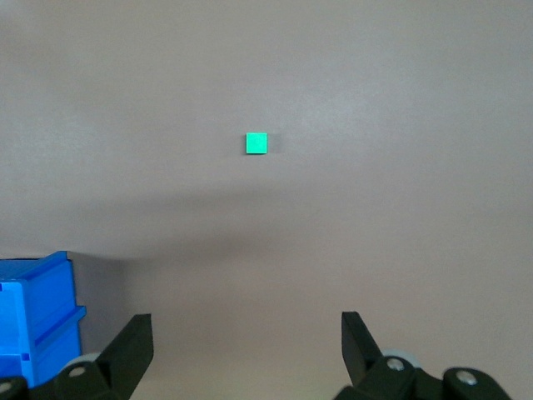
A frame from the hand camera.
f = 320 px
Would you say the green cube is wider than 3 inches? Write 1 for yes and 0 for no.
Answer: 0
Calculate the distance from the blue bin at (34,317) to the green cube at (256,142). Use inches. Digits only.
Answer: 19
